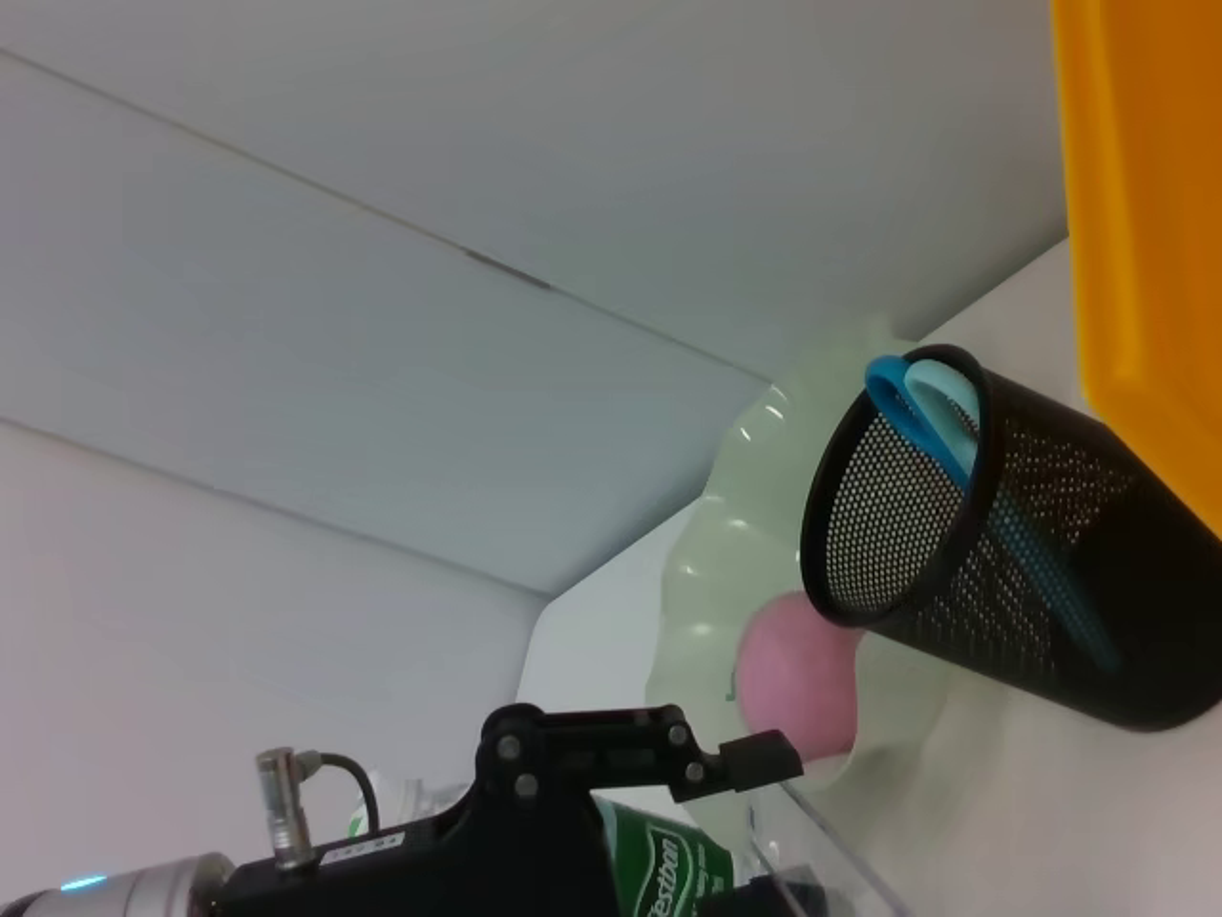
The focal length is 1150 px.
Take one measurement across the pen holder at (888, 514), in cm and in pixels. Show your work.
Physical span: about 7.6 cm
Edges: (986, 675), (1080, 414)
Span in the image = sqrt((1080 - 986)^2 + (675 - 414)^2) = 277 px
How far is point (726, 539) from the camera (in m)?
0.56
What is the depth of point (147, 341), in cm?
71.0
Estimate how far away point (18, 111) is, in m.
0.54
